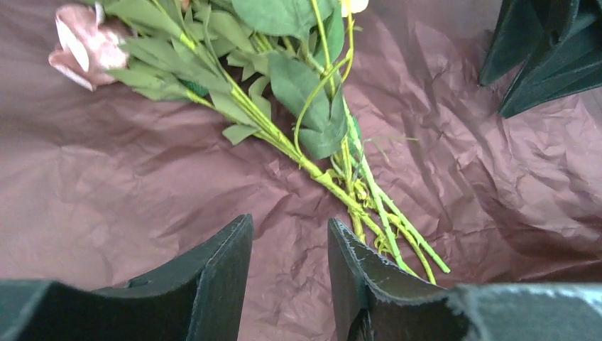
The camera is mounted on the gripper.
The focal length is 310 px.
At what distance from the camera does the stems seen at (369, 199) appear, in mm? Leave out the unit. 248
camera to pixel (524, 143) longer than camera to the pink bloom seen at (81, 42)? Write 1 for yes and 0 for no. 1
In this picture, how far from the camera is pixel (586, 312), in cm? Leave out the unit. 3.1
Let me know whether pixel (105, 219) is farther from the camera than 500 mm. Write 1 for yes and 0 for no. 0
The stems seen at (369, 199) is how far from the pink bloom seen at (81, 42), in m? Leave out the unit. 0.216
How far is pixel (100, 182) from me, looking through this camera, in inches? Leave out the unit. 7.9
